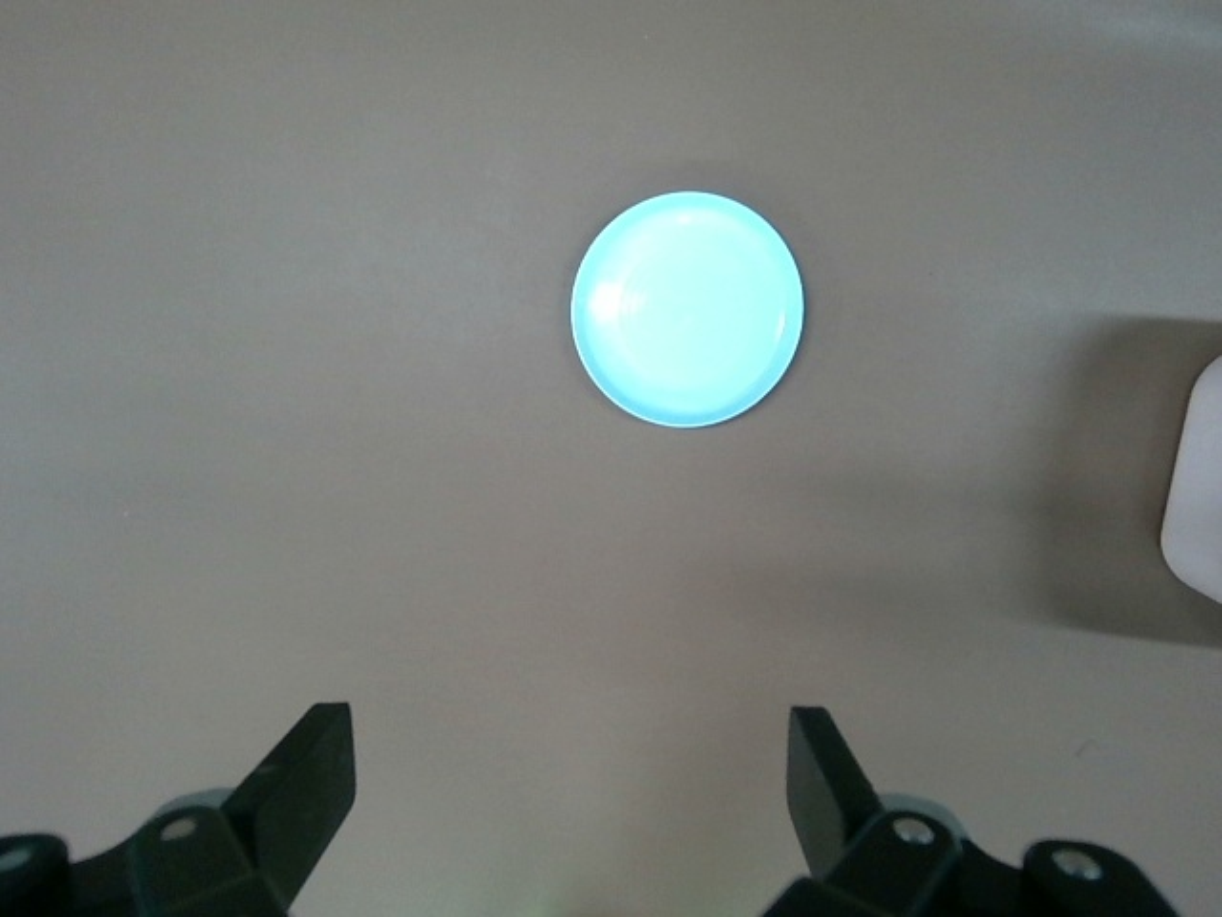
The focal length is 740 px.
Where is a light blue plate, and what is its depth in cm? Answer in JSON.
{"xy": [690, 285], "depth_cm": 60.2}
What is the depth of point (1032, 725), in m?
0.63
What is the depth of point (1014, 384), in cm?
59.3
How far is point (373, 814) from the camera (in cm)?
70.5
